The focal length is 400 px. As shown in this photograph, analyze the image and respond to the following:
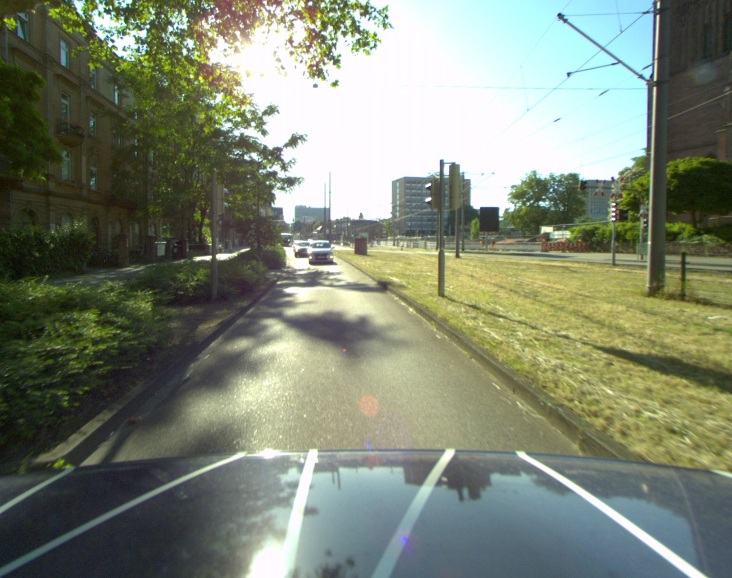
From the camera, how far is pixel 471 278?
609 inches

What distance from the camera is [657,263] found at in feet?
35.8

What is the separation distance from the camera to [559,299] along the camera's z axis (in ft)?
34.9

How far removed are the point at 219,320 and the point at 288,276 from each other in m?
10.7

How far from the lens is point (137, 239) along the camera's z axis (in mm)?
31981

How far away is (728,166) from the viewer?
1310 inches

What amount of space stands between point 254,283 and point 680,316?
10048 mm

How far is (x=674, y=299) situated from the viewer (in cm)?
1068

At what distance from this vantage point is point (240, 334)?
23.0 ft

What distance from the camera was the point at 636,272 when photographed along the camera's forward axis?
18.1m

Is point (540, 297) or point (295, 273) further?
point (295, 273)

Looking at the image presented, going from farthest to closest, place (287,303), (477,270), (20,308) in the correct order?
(477,270), (287,303), (20,308)

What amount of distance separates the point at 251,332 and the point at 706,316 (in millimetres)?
8775

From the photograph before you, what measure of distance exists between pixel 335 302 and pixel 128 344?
6.12 metres

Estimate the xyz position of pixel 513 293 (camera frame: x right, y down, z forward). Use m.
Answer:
(3.78, 0.07, 11.42)

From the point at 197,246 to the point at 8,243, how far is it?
1015 inches

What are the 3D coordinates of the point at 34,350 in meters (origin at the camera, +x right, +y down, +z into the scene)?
(-2.99, 0.56, 3.34)

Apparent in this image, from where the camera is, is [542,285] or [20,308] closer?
[20,308]

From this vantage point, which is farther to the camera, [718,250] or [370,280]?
[718,250]

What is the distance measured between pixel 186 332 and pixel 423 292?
6436 millimetres

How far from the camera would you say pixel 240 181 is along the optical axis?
25.8 meters

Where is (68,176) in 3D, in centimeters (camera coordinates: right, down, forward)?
(-1939, -722, 2330)

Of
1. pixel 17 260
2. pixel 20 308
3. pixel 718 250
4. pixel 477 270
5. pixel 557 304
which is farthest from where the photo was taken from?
pixel 718 250
